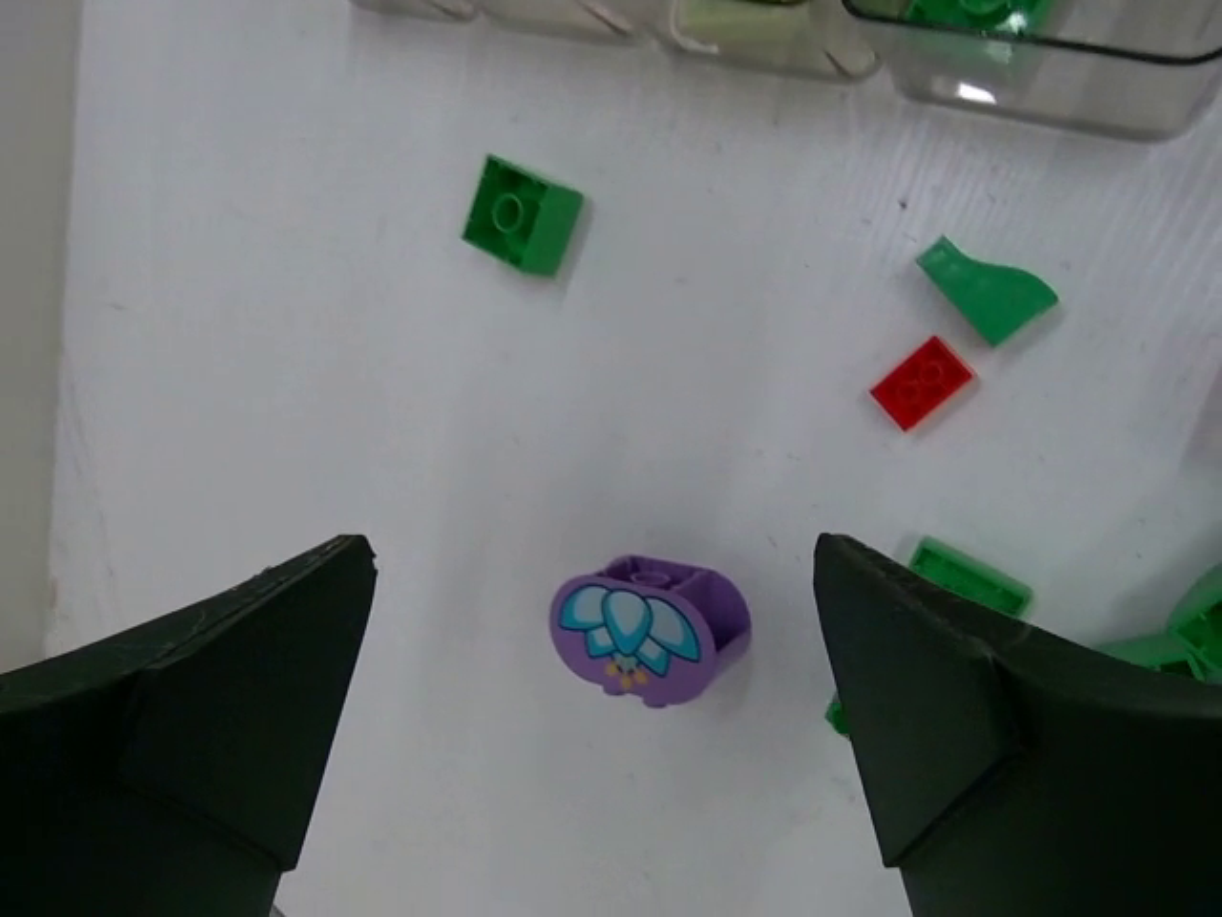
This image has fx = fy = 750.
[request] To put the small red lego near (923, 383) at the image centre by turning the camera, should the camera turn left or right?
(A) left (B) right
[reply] B
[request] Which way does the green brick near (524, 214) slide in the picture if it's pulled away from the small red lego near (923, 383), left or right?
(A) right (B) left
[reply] B
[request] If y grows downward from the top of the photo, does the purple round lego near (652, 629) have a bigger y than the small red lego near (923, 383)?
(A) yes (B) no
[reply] A
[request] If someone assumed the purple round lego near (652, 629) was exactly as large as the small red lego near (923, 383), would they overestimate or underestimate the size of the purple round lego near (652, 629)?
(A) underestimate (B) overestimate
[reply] A
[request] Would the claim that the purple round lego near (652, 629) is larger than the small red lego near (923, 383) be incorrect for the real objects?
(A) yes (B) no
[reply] B
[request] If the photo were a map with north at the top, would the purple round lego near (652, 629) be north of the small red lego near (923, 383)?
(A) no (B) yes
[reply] A
